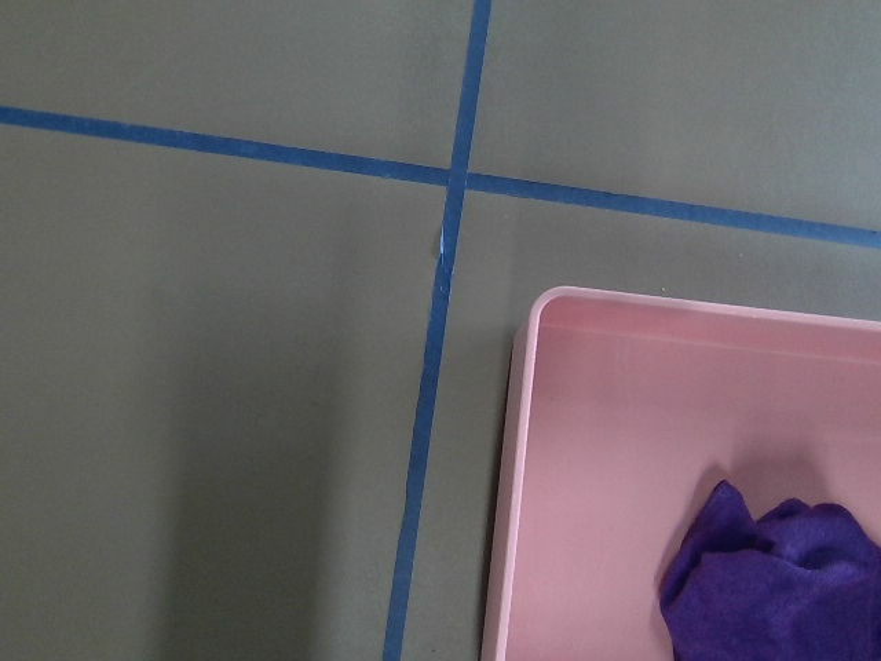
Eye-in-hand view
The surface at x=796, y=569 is 47 millimetres above the table.
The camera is 359 millimetres above the table.
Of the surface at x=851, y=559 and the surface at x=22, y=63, the surface at x=22, y=63 is lower.
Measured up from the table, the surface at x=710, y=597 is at 24 millimetres.
